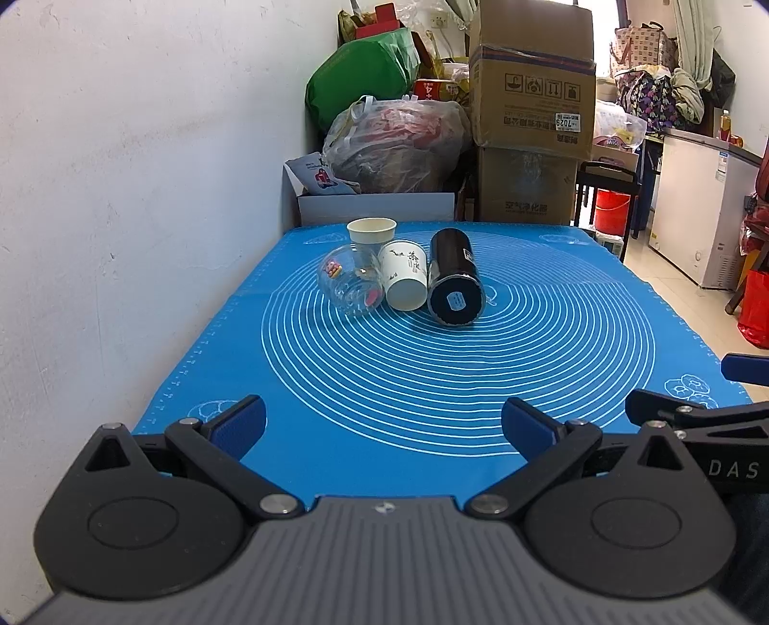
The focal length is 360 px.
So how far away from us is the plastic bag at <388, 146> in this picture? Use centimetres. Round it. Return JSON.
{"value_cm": 76}
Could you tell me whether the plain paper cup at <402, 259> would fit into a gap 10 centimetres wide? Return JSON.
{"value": true}
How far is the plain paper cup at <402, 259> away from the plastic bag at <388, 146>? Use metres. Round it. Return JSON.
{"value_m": 0.45}
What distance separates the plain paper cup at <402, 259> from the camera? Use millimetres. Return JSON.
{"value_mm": 440}
